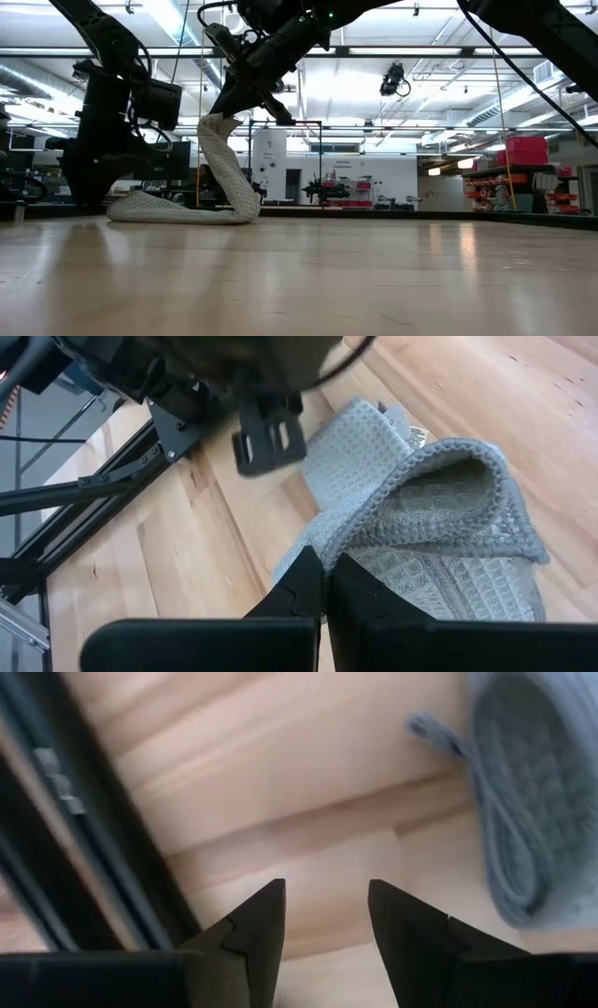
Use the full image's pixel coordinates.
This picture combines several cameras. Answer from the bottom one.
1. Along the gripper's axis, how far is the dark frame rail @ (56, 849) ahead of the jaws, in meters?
around 0.05 meters
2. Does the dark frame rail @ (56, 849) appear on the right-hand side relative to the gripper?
no
